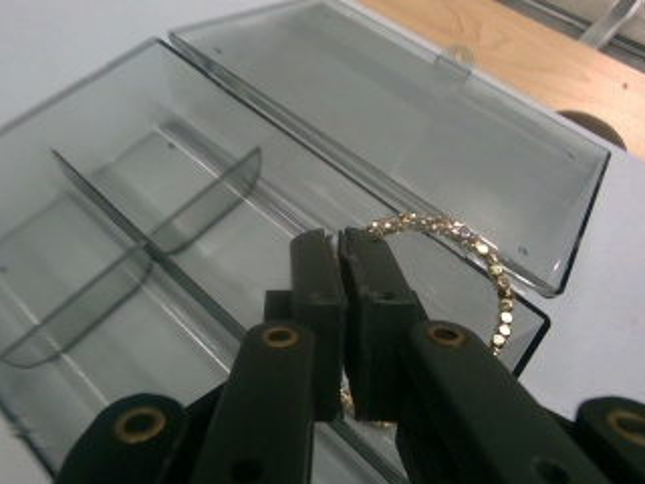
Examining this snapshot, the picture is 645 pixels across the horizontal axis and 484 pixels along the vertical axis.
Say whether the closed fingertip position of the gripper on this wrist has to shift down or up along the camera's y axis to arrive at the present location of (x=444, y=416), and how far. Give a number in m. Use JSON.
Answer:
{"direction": "down", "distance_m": 0.017}

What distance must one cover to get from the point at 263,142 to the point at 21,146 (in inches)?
3.94

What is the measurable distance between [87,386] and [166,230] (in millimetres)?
62

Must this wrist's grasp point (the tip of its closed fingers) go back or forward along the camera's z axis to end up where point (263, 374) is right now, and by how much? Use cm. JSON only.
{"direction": "back", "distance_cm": 5.0}

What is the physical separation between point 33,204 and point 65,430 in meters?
0.10

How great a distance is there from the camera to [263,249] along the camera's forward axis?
18.3 cm

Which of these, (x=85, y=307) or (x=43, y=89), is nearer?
(x=85, y=307)

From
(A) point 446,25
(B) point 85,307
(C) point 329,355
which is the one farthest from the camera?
(A) point 446,25

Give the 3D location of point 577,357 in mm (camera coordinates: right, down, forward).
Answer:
(100, 46, 178)

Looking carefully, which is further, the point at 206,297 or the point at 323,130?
the point at 323,130

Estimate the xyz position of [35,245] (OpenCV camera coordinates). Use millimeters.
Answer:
(-120, 1, 175)

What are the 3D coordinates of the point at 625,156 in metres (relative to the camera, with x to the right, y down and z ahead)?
(0.154, -0.044, 0.232)

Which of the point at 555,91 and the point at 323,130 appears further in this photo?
the point at 555,91

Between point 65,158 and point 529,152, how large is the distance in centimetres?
21.6

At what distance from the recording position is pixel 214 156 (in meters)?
0.20

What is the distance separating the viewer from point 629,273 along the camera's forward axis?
0.20m

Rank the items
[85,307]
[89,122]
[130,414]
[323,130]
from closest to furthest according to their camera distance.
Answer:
[130,414] < [85,307] < [89,122] < [323,130]

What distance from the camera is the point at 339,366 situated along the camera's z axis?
0.08 m

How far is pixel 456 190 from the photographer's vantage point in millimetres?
208

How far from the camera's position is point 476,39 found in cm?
29.7

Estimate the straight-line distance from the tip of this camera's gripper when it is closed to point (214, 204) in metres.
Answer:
0.08

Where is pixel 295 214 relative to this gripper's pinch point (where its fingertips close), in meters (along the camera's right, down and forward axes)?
(-0.014, -0.018, 0.080)

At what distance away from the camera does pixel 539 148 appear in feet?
0.74

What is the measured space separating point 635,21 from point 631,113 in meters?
1.27

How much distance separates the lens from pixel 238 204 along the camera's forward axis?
19.1cm

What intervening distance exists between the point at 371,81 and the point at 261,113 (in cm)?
9.5

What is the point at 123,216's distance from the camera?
0.18 m
